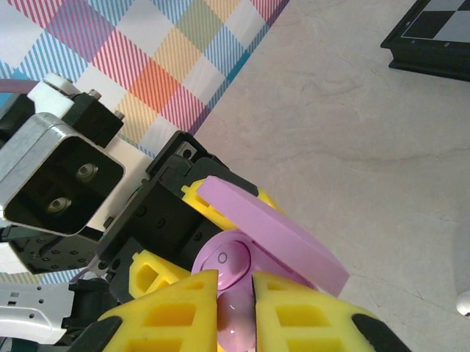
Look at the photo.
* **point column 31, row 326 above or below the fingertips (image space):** below
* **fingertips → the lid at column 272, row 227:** 0.03 m
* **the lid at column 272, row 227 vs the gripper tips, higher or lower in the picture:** higher
